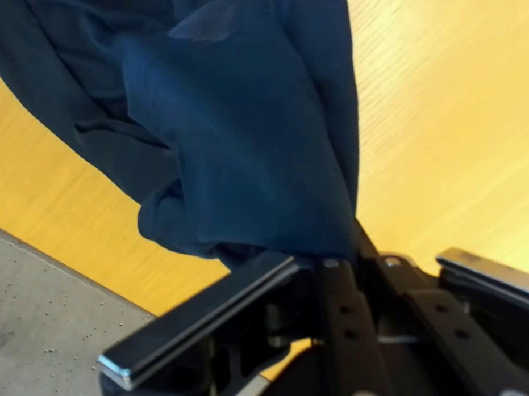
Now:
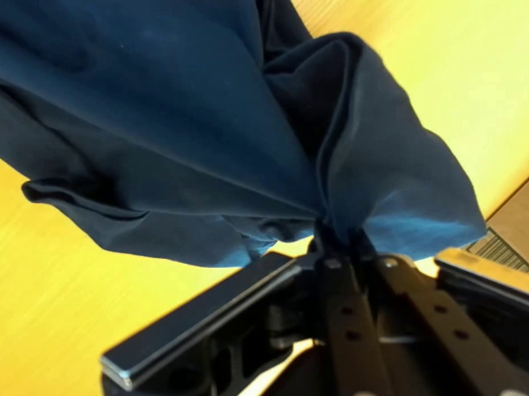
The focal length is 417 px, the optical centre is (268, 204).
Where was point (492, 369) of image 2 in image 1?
on the gripper
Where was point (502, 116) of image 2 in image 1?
out of view
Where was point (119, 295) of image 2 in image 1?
hidden
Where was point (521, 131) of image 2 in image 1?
out of view
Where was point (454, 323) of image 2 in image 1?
on the gripper
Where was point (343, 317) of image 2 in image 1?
on the gripper
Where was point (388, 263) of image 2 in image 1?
on the gripper
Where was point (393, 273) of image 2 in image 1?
on the gripper
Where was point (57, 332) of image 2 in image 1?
hidden
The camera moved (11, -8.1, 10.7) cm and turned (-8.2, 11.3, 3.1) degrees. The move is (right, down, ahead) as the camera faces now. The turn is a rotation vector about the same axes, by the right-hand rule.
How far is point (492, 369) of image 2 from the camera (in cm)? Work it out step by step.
Match in image 1: it moves with the camera, so can't triangulate
Depth ≈ 7.7 cm
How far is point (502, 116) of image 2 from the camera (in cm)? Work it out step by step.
Match in image 1: out of view, so can't triangulate
Depth ≈ 37.4 cm
